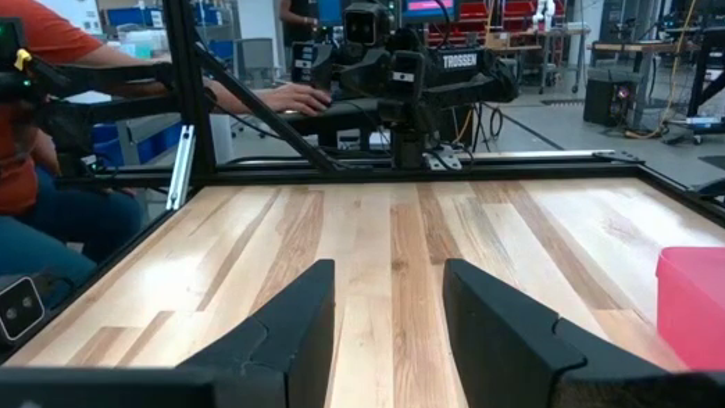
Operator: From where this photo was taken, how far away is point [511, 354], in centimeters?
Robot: 7.0 cm.
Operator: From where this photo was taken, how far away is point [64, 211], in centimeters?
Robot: 85.4 cm.
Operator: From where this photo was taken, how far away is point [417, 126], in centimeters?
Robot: 72.8 cm.
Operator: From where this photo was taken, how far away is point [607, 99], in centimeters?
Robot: 431.5 cm.
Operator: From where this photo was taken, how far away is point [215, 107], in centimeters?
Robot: 79.2 cm.
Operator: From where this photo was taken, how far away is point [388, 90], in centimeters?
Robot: 58.2 cm.
